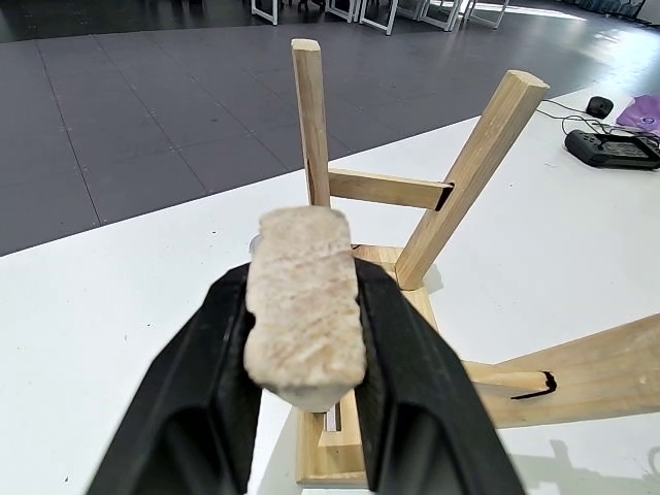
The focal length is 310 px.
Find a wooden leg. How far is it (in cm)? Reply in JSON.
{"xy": [517, 98], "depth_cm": 19.4}
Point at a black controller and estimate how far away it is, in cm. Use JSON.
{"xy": [599, 150], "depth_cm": 65.5}
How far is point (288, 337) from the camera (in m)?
0.061
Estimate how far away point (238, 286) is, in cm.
7.0
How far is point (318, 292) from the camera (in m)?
0.066
